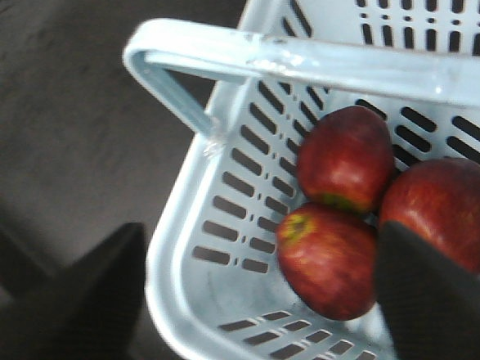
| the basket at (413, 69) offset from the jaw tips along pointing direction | 0.010 m |
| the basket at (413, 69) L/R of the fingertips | right |
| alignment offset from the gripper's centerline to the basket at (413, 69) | 0.042 m to the right, 0.052 m up |
